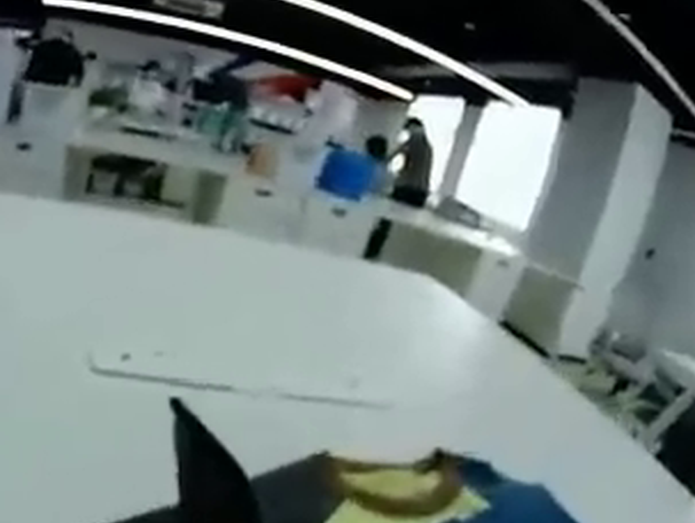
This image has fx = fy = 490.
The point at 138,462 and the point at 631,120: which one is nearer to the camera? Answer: The point at 138,462 is closest.
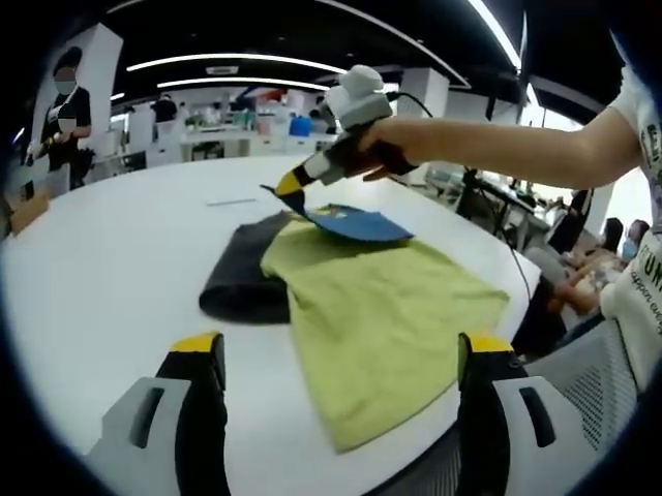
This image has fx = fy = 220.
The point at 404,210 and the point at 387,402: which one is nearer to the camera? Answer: The point at 387,402 is closest.
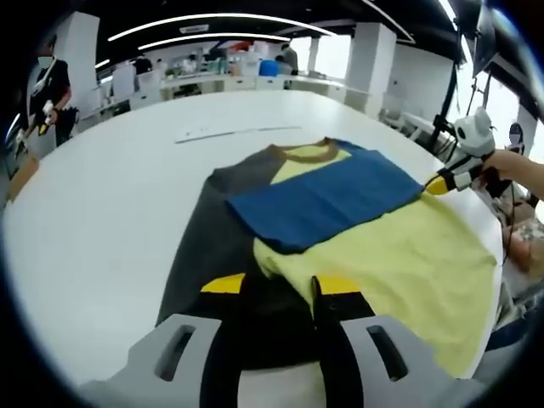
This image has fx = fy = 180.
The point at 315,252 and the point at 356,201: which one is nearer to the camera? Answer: The point at 315,252 is closest.
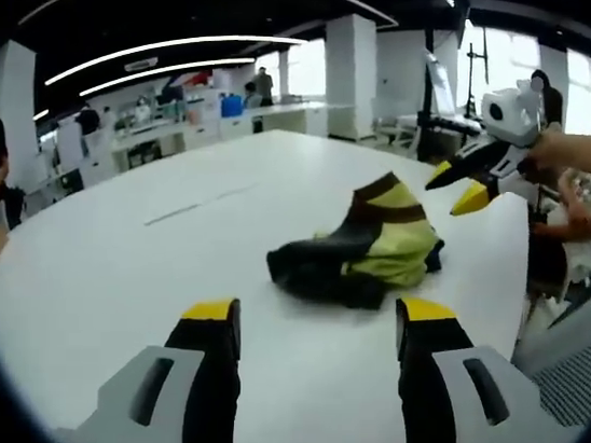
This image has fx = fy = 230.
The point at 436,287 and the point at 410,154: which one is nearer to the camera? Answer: The point at 436,287 is closest.
